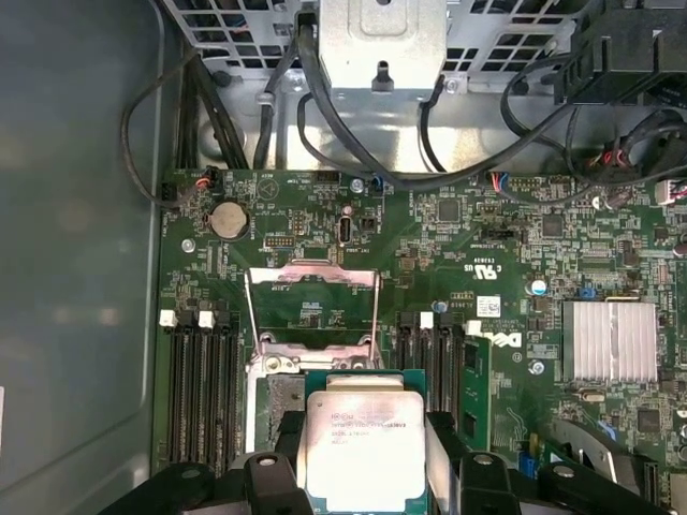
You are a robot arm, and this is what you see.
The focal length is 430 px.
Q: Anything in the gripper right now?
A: Yes, a CPU
Q: The finned heatsink at pixel x=611, y=340 from the point at pixel x=312, y=273, distance, in centimetres? Digits only.
A: 16.3
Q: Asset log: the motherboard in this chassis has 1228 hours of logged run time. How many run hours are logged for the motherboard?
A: The motherboard has 1228 hours of logged run time.
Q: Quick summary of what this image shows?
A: A black gripper holds a processor over a green Dell motherboard inside a metal chassis, with the socket frame open and cables running along the top.
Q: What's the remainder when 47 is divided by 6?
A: The remainder is 5, since 6 times 7 is 42.
Q: is the point at pixel x=312, y=273 more distant from the lens than the spot at x=72, y=194
Yes or no?
A: Yes
Q: the spot at x=465, y=166 further than 50 cm from cam
Yes or no?
A: No
Q: I want to know how far the spot at x=669, y=294 is from the spot at x=297, y=430. Use centimetres. Digits only.
A: 22.0
